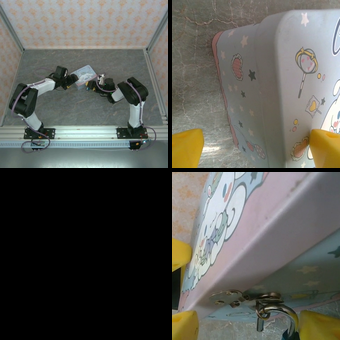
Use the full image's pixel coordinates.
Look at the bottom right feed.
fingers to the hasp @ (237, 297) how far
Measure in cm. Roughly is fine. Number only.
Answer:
2
